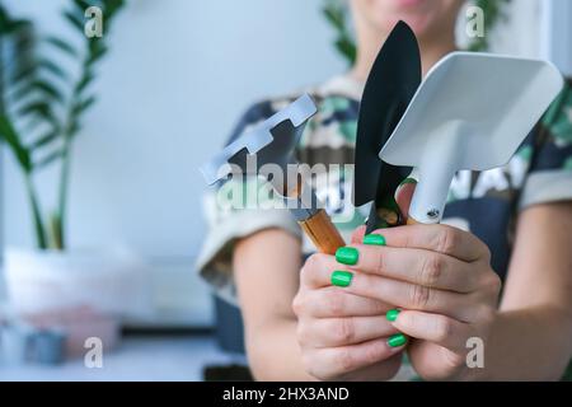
The range from the camera to the gardening tool at (x=384, y=118) is 64.9cm.
From the look of it, the metal shovel blade at (x=468, y=121) is 64.8cm from the camera.
For pixel (x=474, y=290) versus the shirt sleeve at (x=237, y=216), closer to the camera is pixel (x=474, y=290).
